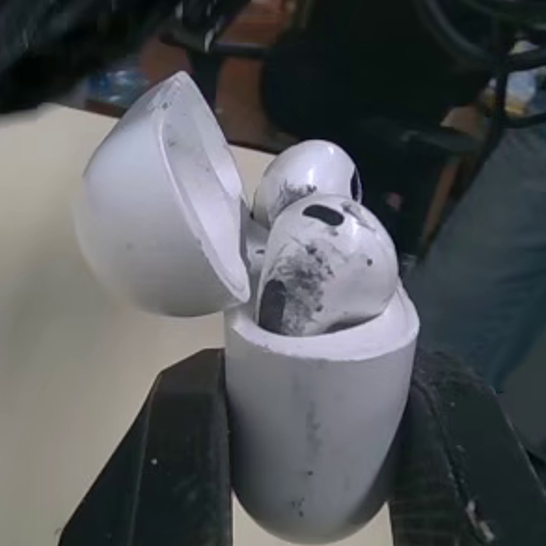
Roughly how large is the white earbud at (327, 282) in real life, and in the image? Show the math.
Actual size ≈ 1.4 cm
Opposite edges: (327, 196), (327, 330)
Size in the image = 330 - 196 = 134 px
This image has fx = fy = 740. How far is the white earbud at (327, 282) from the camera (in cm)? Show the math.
Depth = focal length × actual size / size in the image = 740 × 1.4 / 134 = 7.7 cm
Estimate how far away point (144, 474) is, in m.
0.067
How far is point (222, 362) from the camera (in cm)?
8.3
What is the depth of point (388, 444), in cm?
7.7
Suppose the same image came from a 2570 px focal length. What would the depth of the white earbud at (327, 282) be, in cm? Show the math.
Depth = focal length × actual size / size in the image = 2570 × 1.4 / 134 = 26.9 cm
